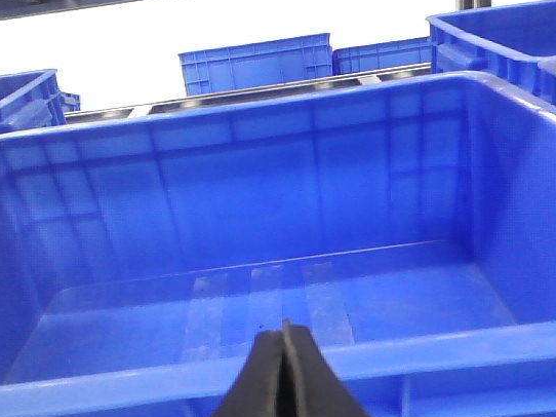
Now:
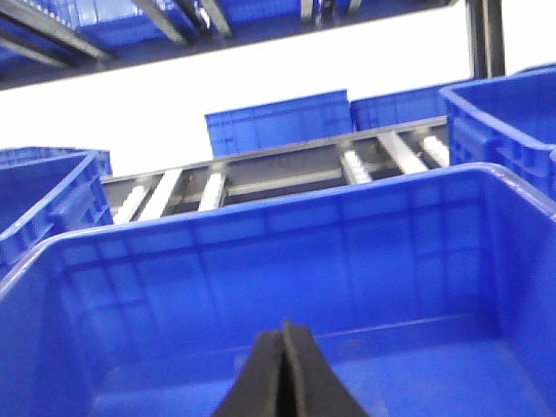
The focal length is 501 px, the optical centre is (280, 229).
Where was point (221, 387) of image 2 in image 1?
[178, 306]
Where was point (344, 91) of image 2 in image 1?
[326, 35]
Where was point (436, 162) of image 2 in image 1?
hidden
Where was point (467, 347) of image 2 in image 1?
[438, 271]
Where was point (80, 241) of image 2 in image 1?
[26, 142]
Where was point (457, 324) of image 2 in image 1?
[429, 249]
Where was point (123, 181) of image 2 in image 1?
[89, 115]
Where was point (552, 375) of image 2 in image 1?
[525, 290]
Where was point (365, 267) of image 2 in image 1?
[337, 185]
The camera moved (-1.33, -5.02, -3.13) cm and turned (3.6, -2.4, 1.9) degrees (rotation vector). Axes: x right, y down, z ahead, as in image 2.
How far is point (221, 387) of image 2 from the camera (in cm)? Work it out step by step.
Same point in image 1: (178, 306)
Lens distortion: small
Without the rotation = (178, 306) rotated by (-3.6, 2.4, -1.9) degrees = (202, 341)
Shift in y = 341 - 387 = -46 px
Pixels from centre = 341 - 229 = 112 px
Depth = (focal length * move down - pixels from centre * move ahead) / shift = (501 * (-5.02) - 112 * (-3.13)) / (-46) = (-2515.02 - (-350.56)) / (-46) = -2164.46 / (-46) = 47.1 cm
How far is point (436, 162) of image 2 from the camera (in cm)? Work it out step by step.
Same point in image 1: hidden, so can't triangulate
Estimated depth: about 96.1 cm
